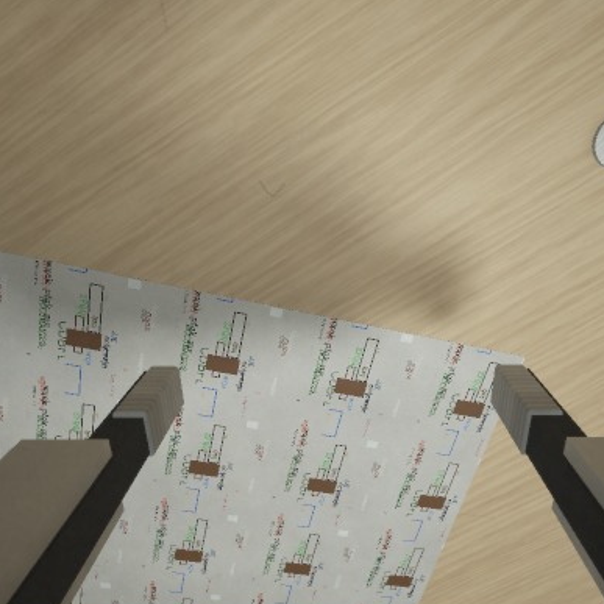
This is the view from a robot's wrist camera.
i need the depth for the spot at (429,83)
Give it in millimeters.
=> It's 138 mm away.
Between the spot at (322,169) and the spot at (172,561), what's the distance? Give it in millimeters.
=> Around 215 mm.
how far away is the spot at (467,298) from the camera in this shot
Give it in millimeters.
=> Looks like 169 mm.
